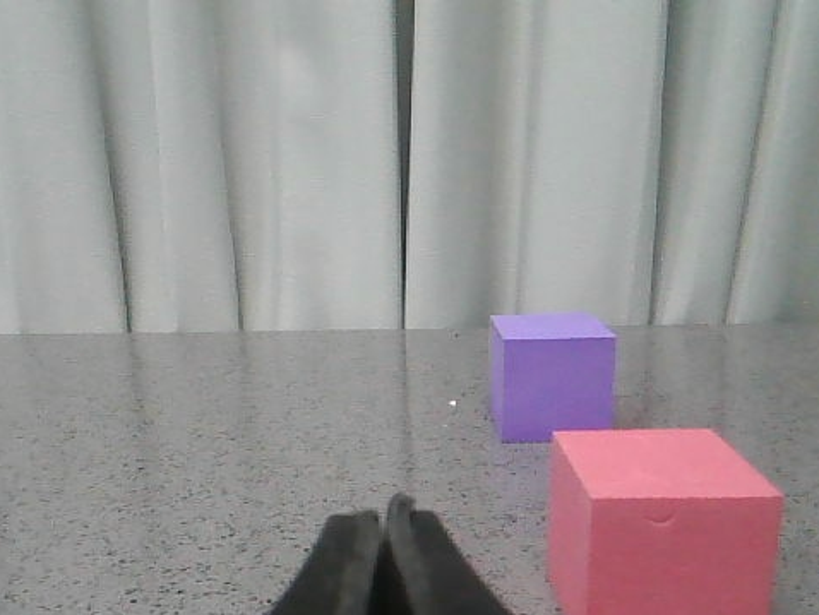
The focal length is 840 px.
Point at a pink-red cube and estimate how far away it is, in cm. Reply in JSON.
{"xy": [665, 521], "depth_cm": 26.3}
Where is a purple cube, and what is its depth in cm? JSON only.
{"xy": [552, 360], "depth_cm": 45.4}
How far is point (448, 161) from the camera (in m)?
0.687
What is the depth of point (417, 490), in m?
0.411
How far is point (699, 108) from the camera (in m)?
0.684
